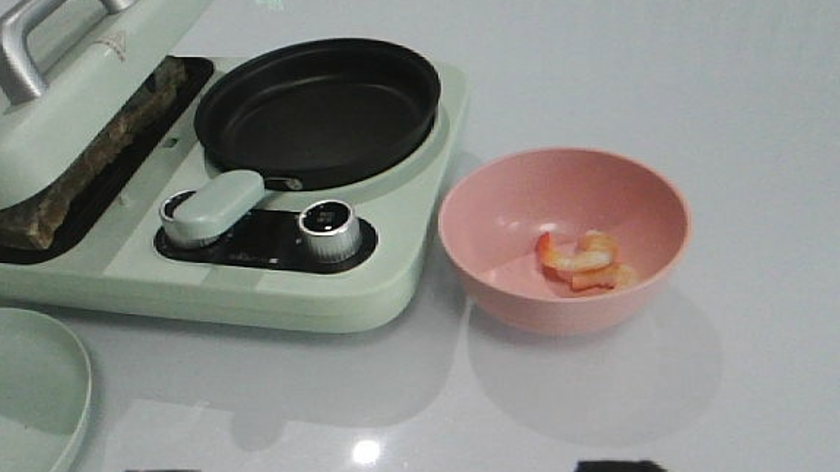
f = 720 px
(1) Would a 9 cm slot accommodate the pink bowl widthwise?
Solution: No
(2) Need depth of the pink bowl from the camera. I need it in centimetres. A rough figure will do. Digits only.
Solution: 35
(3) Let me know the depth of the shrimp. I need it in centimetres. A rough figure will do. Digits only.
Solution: 41
